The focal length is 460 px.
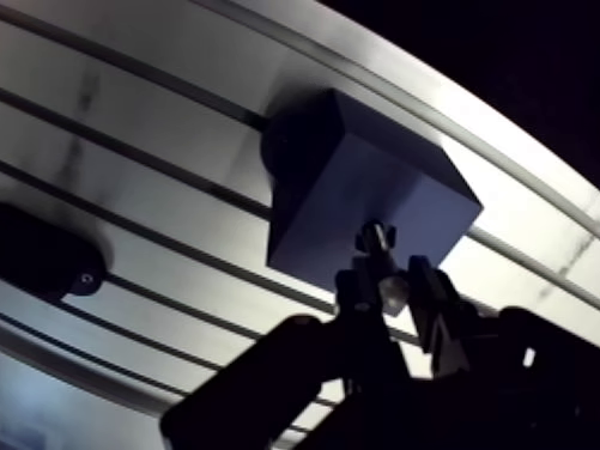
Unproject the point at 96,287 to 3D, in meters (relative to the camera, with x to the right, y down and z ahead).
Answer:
(-0.144, 0.044, 0.301)

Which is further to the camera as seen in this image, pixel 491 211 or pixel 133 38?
pixel 491 211

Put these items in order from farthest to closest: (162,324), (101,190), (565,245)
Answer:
(162,324) > (565,245) > (101,190)

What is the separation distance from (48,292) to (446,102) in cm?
28.4

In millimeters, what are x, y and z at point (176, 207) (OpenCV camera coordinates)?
(-76, -11, 278)

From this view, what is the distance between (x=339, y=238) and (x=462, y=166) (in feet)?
0.351

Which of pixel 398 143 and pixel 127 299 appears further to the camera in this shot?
pixel 127 299

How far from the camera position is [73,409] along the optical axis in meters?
0.377

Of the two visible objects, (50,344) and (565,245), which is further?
(50,344)

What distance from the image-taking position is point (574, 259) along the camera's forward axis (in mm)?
300

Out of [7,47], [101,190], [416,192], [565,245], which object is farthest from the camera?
[565,245]

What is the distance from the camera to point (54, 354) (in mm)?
356

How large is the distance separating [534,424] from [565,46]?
0.242 m

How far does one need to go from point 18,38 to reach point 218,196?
6.27 inches

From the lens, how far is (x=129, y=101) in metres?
0.240

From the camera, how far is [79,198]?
279 mm

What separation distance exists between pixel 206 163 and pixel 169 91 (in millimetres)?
48

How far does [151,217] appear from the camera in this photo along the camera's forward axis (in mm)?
281

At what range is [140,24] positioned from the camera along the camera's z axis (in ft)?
0.713

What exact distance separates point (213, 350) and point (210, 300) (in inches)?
2.03

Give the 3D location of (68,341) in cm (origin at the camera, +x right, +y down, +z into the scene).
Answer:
(-19.5, 9.8, 34.4)

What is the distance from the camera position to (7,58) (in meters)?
0.221

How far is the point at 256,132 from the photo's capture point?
25.3 centimetres
